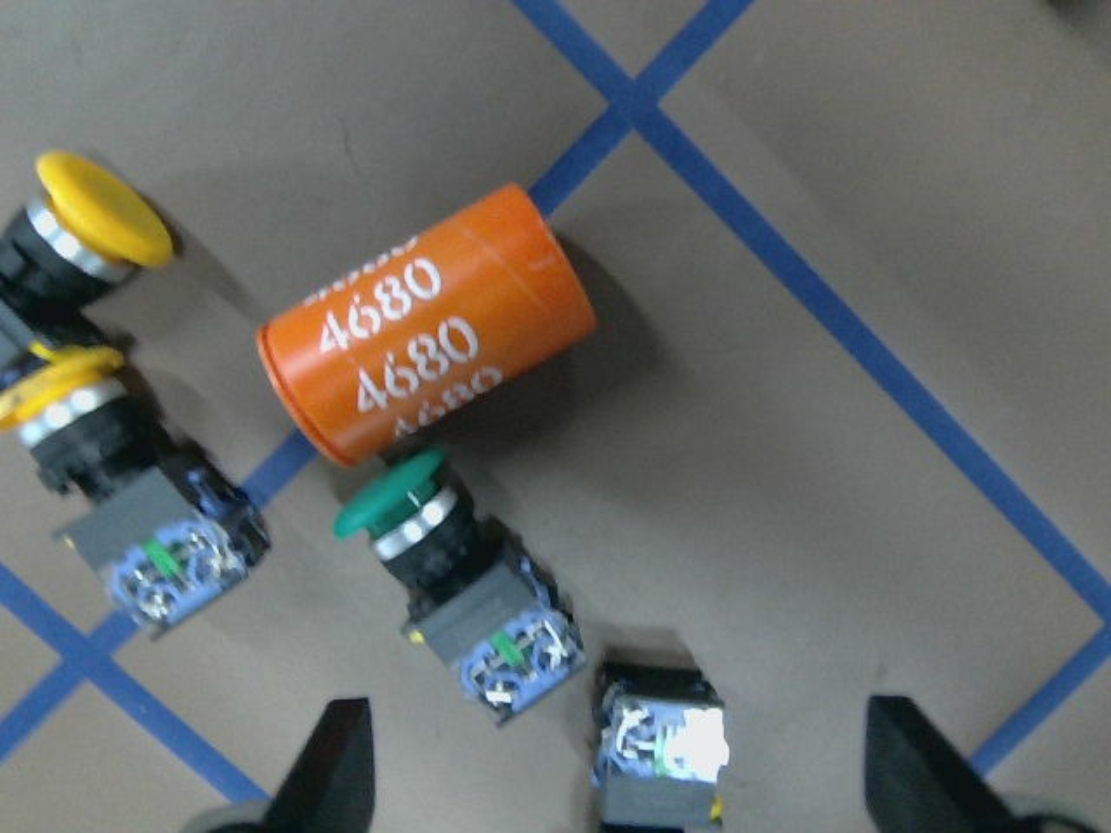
- Knock the green-capped button @ <407, 486> into the yellow cap @ <94, 203>: which way does the yellow cap @ <94, 203> go on camera, right or left?
- Left.
- Which word should not go in the gap of 'in real life, the orange cylinder @ <469, 304> is ___ than the green-capped button @ <407, 486>', smaller or bigger?
- Smaller.
- If the photo is trimmed a little at a time from the top, which of the green-capped button @ <407, 486> or the yellow cap @ <94, 203> gets cut off first?
- The yellow cap.
- If the image is covered over from the bottom upward, is the green-capped button @ <407, 486> hidden before the yellow cap @ <94, 203>?
- Yes.
- Would a sleeve tailored to the orange cylinder @ <469, 304> be too loose on the green-capped button @ <407, 486>?
- Yes.
